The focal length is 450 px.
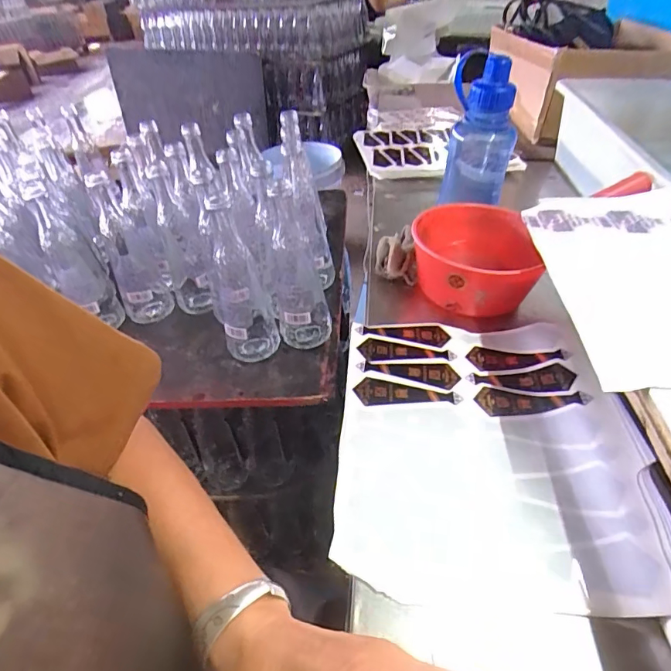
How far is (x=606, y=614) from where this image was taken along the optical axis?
1.061 feet

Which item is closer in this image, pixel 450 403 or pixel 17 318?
pixel 17 318

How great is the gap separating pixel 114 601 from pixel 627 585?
13.36 inches

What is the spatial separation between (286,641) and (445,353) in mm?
350

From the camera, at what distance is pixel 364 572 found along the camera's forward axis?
33.5cm

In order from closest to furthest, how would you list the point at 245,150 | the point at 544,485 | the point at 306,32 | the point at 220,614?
the point at 220,614
the point at 544,485
the point at 245,150
the point at 306,32

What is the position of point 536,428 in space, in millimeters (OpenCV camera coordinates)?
(193, 89, 436)

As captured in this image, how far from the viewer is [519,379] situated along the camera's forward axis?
487mm

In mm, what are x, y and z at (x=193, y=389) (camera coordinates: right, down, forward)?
(-177, 67, 566)

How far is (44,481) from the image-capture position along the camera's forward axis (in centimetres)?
18.6

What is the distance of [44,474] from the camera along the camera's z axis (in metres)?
0.187

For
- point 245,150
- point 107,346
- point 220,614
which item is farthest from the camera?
point 245,150

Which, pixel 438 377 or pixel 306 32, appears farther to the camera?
pixel 306 32

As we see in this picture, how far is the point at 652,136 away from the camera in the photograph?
40.15 inches

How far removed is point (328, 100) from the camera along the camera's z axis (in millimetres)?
2186

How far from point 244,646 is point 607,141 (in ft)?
3.693

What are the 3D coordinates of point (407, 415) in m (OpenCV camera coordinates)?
(0.070, 0.078, 0.445)

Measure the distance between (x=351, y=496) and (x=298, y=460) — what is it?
33.8 cm

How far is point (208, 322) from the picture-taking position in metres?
0.656

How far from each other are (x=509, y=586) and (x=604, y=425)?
17.8 cm

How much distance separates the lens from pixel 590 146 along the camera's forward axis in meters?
0.979

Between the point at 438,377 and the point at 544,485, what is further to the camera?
the point at 438,377

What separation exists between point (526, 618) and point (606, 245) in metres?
0.381
